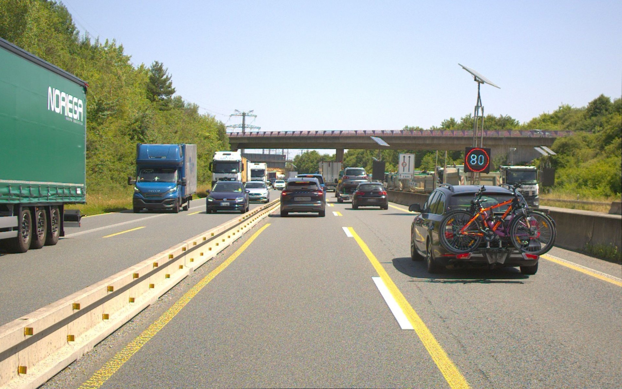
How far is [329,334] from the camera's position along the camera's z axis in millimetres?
10973

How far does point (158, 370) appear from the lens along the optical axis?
29.0 feet

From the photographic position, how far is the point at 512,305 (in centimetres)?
1374

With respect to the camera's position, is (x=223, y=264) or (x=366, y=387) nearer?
(x=366, y=387)

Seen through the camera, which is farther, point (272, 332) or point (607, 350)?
point (272, 332)

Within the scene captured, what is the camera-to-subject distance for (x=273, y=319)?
12.1m

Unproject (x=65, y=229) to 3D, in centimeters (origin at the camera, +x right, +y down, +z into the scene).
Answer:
(-552, 87, 2514)

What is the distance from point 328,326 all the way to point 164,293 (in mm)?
2867

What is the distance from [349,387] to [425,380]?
715 millimetres

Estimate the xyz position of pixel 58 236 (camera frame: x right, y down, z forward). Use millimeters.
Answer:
(-5491, 1002, 24297)

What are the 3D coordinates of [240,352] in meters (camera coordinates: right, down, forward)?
(-0.60, 1.42, 9.80)

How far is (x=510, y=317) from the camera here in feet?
40.6

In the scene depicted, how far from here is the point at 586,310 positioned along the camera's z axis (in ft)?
43.4

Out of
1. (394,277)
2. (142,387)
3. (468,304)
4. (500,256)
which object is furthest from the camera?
(394,277)

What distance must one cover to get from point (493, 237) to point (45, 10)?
6465cm

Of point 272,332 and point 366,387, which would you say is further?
point 272,332

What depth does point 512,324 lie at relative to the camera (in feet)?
39.0

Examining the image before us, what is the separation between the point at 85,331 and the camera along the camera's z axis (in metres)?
9.45

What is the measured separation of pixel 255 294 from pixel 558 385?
6.95 meters

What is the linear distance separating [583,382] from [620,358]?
4.23 ft

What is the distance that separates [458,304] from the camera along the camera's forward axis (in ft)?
45.1

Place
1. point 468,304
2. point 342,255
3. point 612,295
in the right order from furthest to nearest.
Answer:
point 342,255
point 612,295
point 468,304

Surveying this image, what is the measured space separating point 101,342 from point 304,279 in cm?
729
